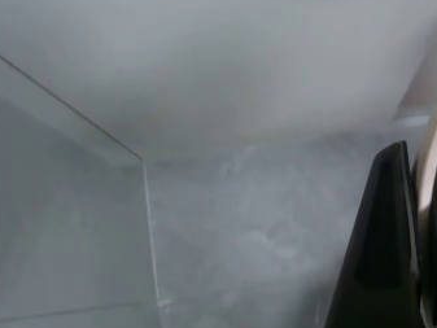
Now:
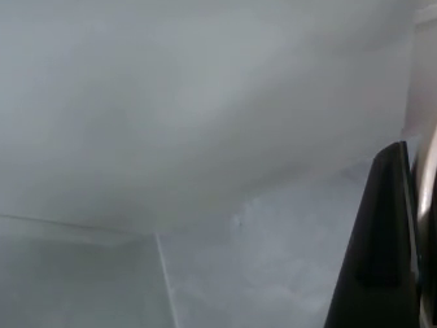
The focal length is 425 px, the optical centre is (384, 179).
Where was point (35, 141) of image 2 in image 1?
[138, 42]
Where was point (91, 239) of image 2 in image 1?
[104, 154]
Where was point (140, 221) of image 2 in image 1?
[149, 146]
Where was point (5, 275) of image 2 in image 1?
[49, 162]
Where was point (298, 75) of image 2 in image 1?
[350, 35]
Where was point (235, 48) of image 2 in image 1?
[324, 1]
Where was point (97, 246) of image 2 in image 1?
[107, 163]
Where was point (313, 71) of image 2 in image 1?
[361, 35]
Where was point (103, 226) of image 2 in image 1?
[119, 143]
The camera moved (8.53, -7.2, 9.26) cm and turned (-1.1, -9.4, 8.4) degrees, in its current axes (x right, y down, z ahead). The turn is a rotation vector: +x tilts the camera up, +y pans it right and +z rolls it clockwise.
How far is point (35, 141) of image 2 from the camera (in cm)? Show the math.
Match in image 1: (138, 42)
Lens distortion: too large to triangulate
Depth by eye ≈ 30.4 cm
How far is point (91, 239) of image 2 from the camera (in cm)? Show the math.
Match in image 1: (104, 154)
Lens distortion: small
Corrected for the turn = (104, 154) rotated by (1.1, 9.4, -8.4) degrees = (194, 181)
Disparity in x = 194 - 91 = 103 px
Pixels from centre = 194 - 384 = -190 px
Depth = (focal length · move right - pixels from centre · move ahead) / disparity = (425 · 8.53 - (-190) · 9.26) / 103 = (3625.25 - (-1759.4)) / 103 = 5384.65 / 103 = 52.3 cm
